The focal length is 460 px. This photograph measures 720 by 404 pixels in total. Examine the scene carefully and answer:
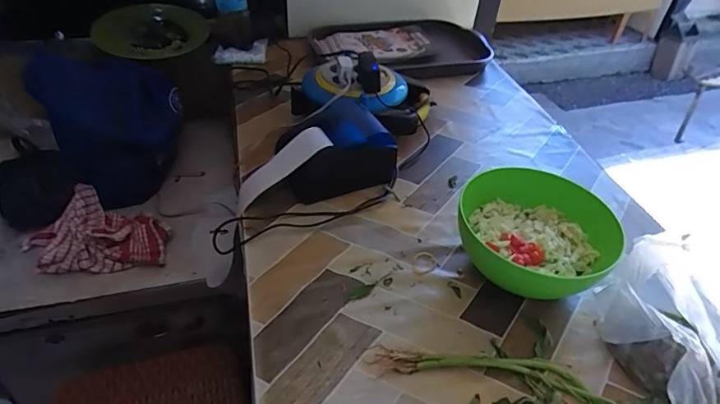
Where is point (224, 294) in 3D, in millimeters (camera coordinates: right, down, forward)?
(-229, 156, 781)

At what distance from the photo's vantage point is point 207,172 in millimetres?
989

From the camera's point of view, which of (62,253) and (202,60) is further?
(202,60)

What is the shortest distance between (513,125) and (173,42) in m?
0.784

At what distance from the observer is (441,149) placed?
78.7 cm

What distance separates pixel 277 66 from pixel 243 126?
10.15 inches

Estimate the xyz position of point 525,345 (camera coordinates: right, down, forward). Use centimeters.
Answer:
(18.3, 15.8, 50.9)

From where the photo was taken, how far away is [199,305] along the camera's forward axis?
2.636ft

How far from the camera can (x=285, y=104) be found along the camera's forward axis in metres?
0.859

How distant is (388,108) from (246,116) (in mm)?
268

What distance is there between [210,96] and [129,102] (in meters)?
0.153

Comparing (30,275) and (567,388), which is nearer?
(567,388)

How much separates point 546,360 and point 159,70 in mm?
897

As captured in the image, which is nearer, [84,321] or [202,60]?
[84,321]

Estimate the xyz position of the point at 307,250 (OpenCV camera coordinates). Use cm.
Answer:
(-6.7, 6.3, 59.7)

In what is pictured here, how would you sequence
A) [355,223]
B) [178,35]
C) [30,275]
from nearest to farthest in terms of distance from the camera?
[355,223] → [30,275] → [178,35]

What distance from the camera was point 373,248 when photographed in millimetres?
609

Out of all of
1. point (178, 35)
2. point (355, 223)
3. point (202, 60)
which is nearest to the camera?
point (355, 223)

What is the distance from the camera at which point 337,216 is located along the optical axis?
2.120 feet

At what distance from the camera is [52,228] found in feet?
2.653

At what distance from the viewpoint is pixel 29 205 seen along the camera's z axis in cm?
87.3

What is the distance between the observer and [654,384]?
1.552 ft

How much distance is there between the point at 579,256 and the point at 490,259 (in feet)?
0.388
